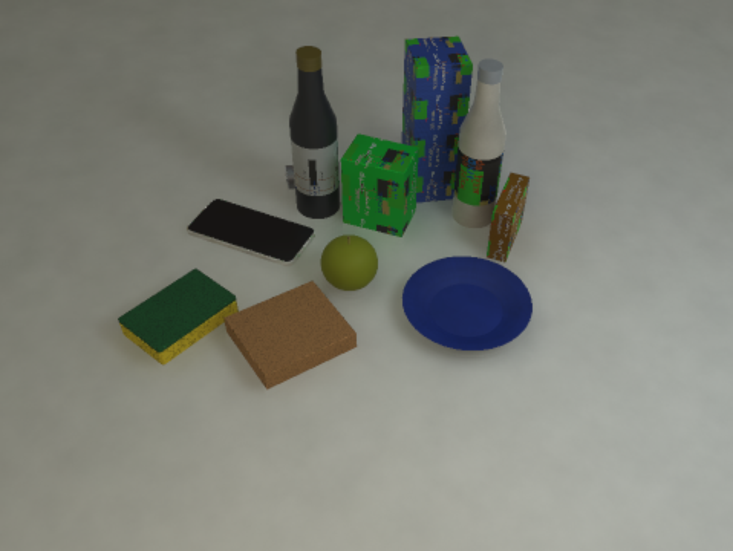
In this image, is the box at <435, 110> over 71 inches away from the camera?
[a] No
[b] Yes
[a] No
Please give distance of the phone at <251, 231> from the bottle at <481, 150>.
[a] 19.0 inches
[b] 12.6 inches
[b] 12.6 inches
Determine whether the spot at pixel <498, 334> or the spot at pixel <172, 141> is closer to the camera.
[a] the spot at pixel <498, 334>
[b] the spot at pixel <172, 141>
[a] the spot at pixel <498, 334>
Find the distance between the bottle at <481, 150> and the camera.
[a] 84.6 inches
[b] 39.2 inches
[b] 39.2 inches
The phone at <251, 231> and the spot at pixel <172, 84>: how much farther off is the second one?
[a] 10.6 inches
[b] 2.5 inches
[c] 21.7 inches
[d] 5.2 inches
[a] 10.6 inches
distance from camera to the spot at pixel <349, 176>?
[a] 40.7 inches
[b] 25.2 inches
[a] 40.7 inches
